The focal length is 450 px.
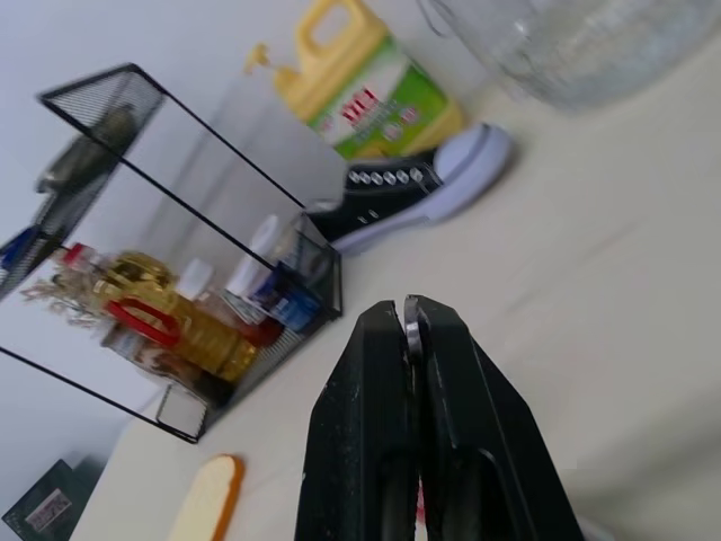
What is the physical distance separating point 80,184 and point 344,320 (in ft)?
1.035

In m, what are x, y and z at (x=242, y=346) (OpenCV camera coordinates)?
(-0.156, 0.102, 0.623)

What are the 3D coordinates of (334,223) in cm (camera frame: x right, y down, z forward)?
(-2.6, -6.2, 55.7)

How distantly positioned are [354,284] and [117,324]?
0.313m

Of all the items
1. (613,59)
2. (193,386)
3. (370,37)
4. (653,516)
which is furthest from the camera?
(193,386)

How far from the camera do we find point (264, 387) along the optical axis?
557 millimetres

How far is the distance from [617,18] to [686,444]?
368mm

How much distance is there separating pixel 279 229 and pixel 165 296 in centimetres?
17.7

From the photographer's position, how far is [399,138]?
52.9cm

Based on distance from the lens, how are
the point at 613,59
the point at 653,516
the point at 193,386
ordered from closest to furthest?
the point at 653,516 < the point at 613,59 < the point at 193,386

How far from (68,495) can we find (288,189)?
1.009 metres

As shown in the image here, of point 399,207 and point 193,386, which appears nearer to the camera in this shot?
point 399,207

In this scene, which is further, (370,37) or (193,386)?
(193,386)

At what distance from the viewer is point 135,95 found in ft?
1.609

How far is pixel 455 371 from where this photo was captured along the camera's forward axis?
2.78 inches

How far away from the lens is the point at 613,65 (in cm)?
33.3

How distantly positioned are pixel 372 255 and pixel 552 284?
27.2cm

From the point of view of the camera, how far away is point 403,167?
45.9 cm

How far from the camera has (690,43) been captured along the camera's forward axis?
0.324 metres

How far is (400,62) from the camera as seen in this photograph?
0.492 metres

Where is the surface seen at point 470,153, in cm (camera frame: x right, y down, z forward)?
(10.6, -11.0, 40.6)

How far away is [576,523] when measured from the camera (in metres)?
0.055
